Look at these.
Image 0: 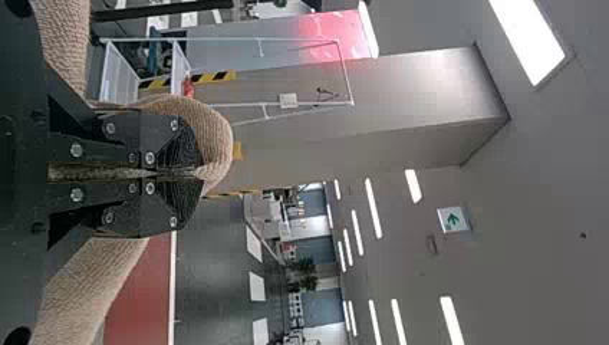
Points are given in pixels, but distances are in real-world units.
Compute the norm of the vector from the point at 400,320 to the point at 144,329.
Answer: As the crow flies, the point at 400,320 to the point at 144,329 is 4.62 metres.
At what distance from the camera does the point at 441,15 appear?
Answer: From the lens, the point at 441,15 is about 2.91 metres away.
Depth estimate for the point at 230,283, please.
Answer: Relative to the camera, the point at 230,283 sits at a depth of 4.69 metres.
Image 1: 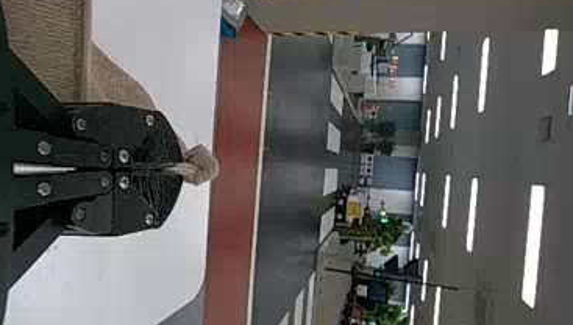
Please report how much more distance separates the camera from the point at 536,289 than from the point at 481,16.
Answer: Depth-wise, the point at 536,289 exceeds the point at 481,16 by 1.02 metres.
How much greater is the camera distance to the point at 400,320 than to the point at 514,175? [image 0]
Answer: The depth of the point at 400,320 exceeds that of the point at 514,175 by 3.27 metres.
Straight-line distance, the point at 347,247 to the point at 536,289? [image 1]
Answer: The real-world distance between the point at 347,247 and the point at 536,289 is approximately 6.26 metres.
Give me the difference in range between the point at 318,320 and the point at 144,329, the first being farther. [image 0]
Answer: Measured from the camera, the point at 318,320 sits behind the point at 144,329 by 11.68 metres.
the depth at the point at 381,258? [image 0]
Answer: The point at 381,258 has a depth from the camera of 6.36 metres.
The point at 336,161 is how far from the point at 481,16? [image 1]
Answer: Taking depth into account, the point at 481,16 and the point at 336,161 are 6.12 metres apart.
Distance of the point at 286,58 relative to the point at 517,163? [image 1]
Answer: The direct distance between the point at 517,163 and the point at 286,58 works out to 3.09 metres.
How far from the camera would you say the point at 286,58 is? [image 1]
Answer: In camera coordinates, the point at 286,58 has a depth of 3.77 metres.
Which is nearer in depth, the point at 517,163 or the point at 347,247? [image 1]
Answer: Of the point at 517,163 and the point at 347,247, the shallower in depth is the point at 517,163.
